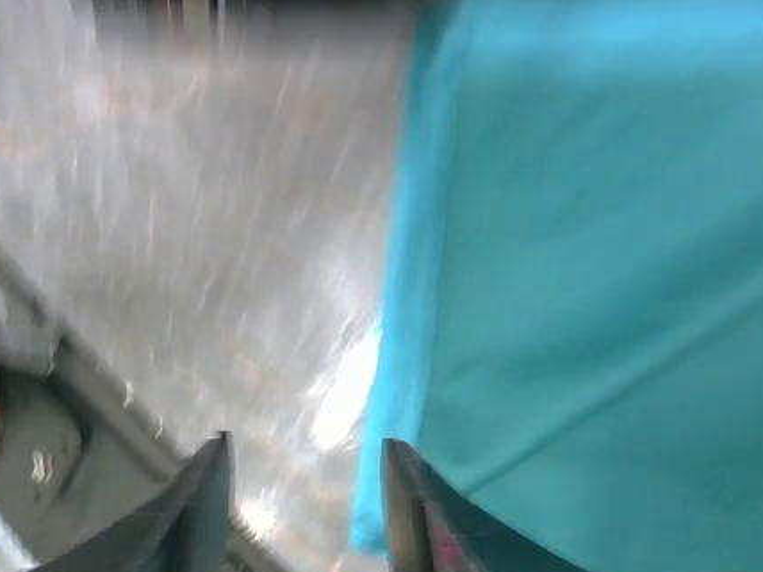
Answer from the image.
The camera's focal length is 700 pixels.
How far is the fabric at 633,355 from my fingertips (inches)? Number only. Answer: 6.7
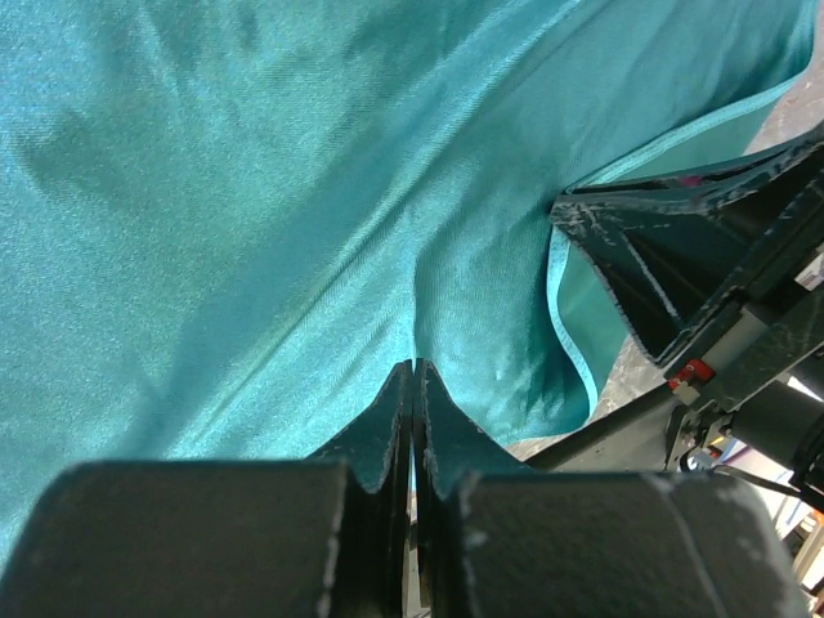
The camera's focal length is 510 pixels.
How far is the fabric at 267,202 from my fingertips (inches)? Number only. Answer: 2.7
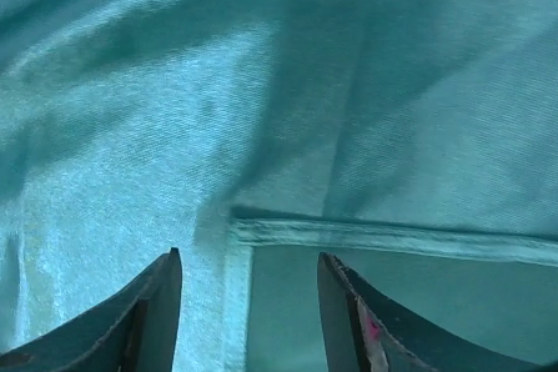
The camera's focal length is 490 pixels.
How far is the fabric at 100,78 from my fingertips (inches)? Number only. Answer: 2.8
